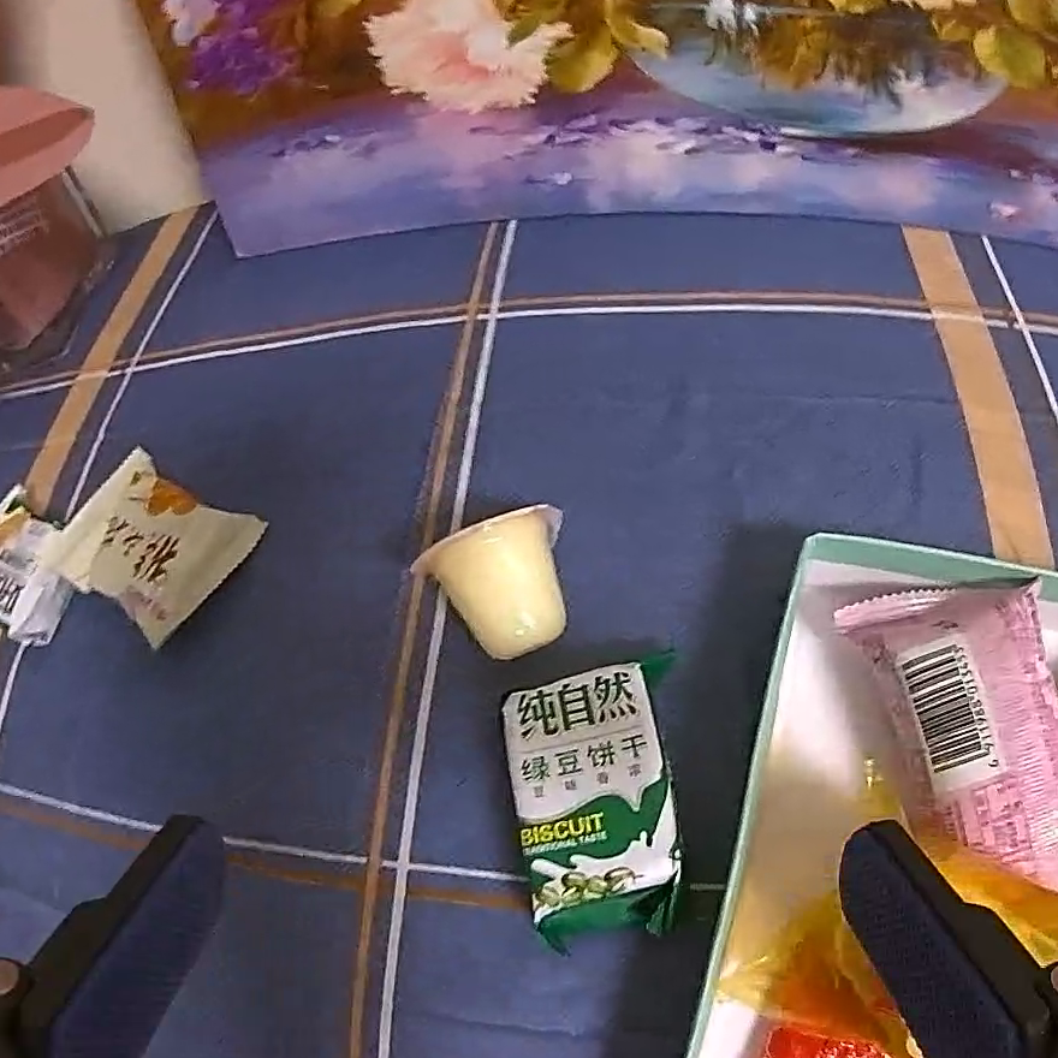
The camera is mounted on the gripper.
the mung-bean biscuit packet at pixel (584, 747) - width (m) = 0.040
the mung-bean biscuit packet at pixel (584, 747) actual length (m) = 0.071
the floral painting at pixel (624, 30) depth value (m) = 0.239
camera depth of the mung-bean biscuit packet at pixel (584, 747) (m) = 0.193
